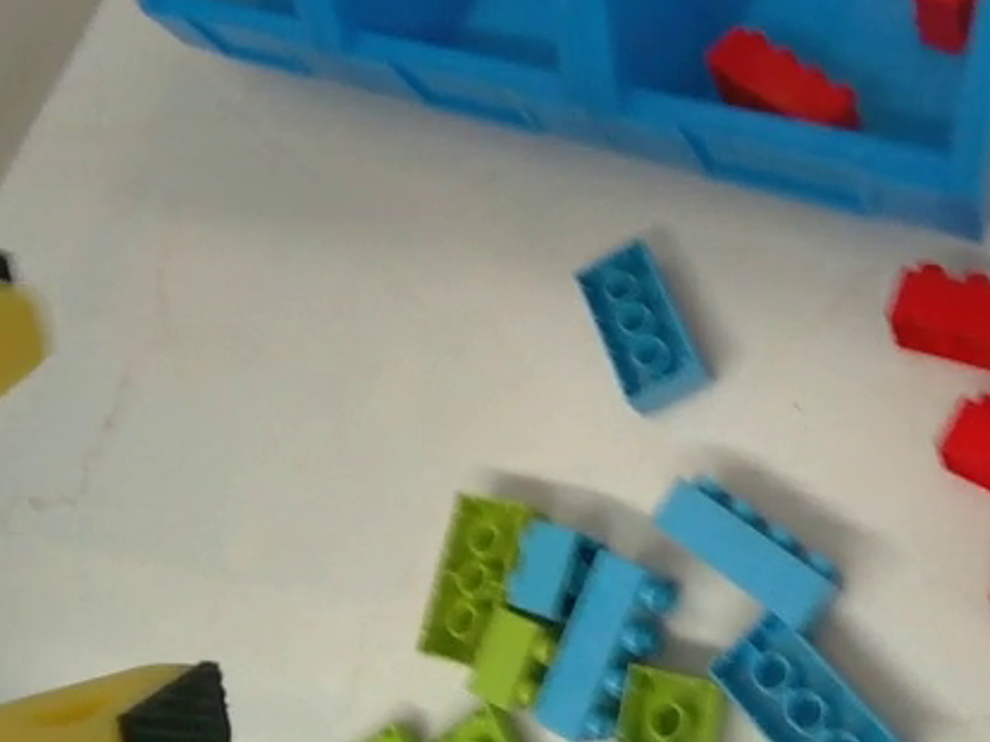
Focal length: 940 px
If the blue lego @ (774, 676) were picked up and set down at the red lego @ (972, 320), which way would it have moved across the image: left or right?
right

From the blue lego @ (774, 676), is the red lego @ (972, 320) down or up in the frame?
up

